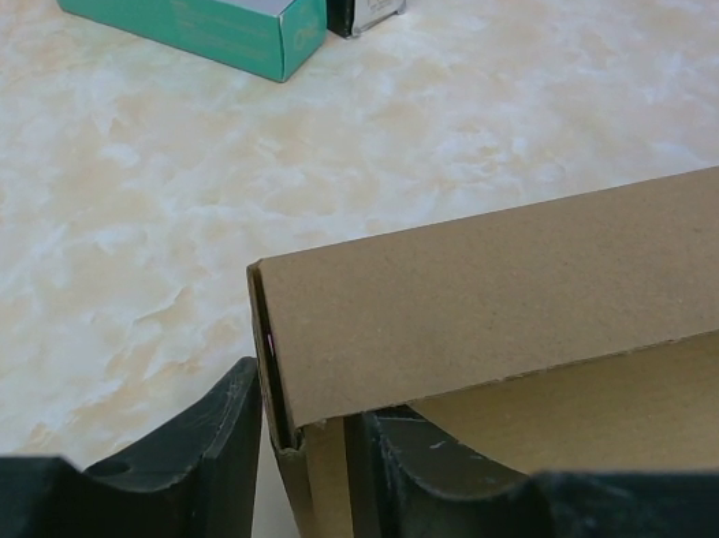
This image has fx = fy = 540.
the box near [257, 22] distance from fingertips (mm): 217
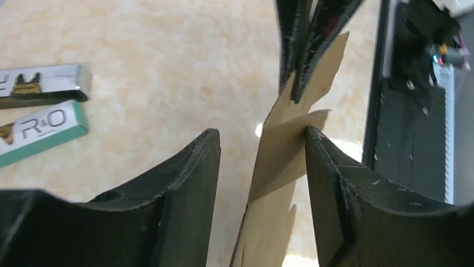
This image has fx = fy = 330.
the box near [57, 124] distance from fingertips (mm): 447
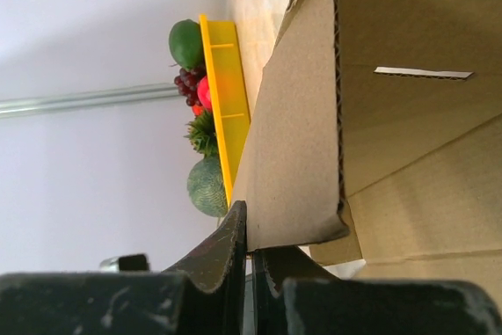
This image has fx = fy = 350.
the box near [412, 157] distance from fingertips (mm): 92
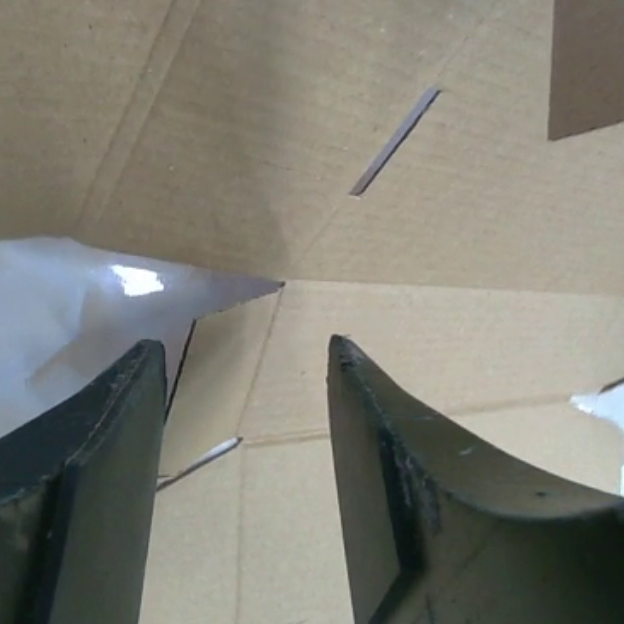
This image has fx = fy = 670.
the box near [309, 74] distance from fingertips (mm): 62
